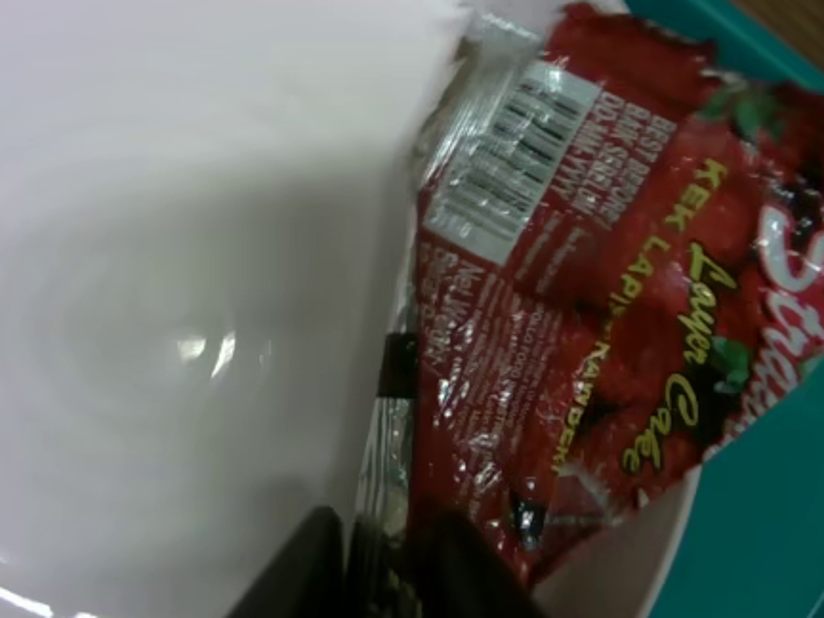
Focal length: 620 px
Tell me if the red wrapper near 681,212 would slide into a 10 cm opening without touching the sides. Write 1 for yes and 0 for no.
1

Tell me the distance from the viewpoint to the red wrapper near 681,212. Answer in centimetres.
roughly 8.2 cm

